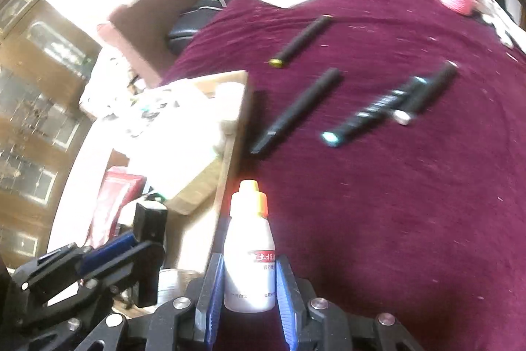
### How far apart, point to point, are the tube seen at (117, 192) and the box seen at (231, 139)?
~16.4 centimeters

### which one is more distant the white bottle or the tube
The tube

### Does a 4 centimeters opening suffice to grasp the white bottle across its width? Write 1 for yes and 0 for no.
1

